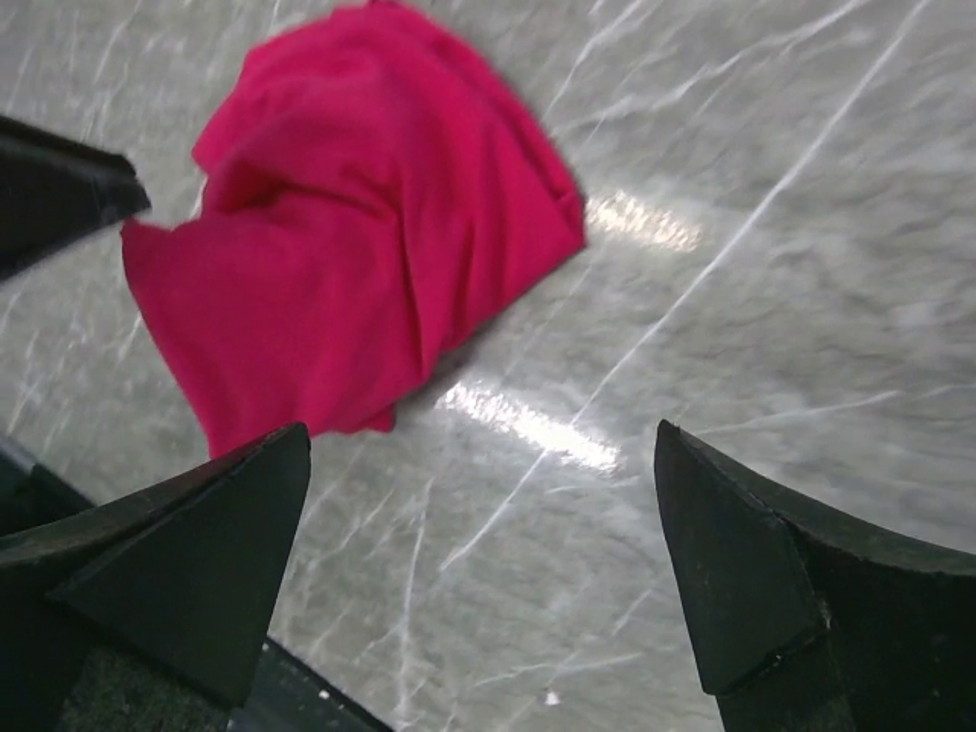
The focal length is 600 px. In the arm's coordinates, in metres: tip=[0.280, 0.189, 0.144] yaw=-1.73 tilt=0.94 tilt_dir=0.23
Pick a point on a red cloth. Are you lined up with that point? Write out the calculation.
Red cloth: at (388, 197)
Spot straight below the gripper: (631, 397)
Error right in the picture ≈ -0.092 m
Error up in the picture ≈ 0.088 m
Picture right, in the arm's axes = (cos(yaw), sin(yaw)) = (cos(-1.73), sin(-1.73)) = (-0.159, -0.987)
Picture up, in the arm's axes = (-sin(yaw), cos(yaw)) = (0.987, -0.159)
Move = error right * picture right + error up * picture up = -0.092 * (-0.159, -0.987) + 0.088 * (0.987, -0.159) = (0.101, 0.077) m
New position = tip + move = (0.280, 0.189) + (0.101, 0.077) = (0.381, 0.266) m
Distance to move = sqrt(0.101^2 + 0.077^2) = 0.127 m
Lined up (within 0.02 m)? 0.127 >= 0.02, so no
